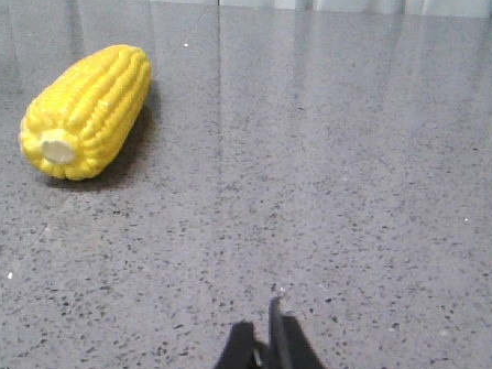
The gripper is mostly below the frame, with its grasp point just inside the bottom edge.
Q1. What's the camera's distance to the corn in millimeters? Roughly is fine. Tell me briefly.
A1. The corn sits about 277 millimetres away.

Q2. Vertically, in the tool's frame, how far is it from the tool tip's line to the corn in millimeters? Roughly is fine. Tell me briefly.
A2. Roughly 15 millimetres up.

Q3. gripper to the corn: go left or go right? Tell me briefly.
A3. Left, I think.

